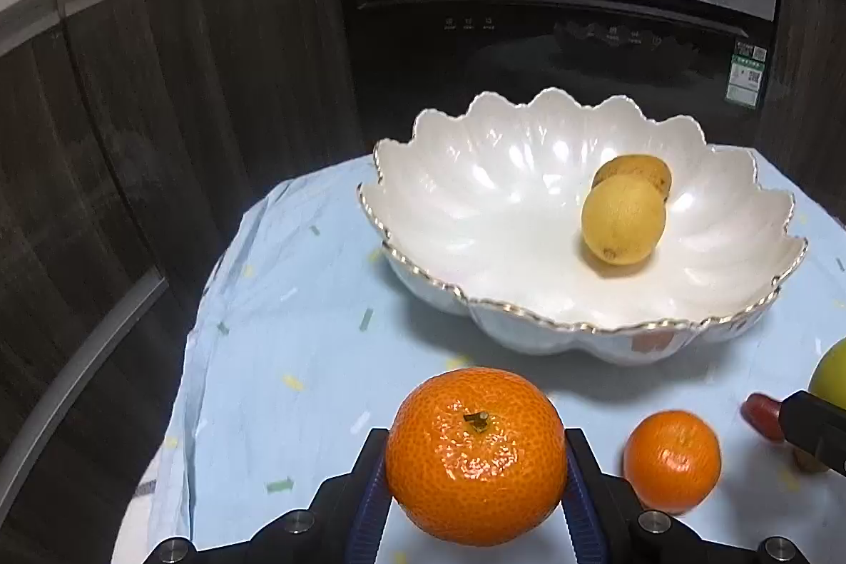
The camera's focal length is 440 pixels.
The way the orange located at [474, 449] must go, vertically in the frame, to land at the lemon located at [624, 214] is up.
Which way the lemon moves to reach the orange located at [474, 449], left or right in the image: left.
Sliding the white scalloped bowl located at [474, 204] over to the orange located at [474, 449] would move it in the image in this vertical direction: down.
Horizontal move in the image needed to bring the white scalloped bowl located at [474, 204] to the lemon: right.
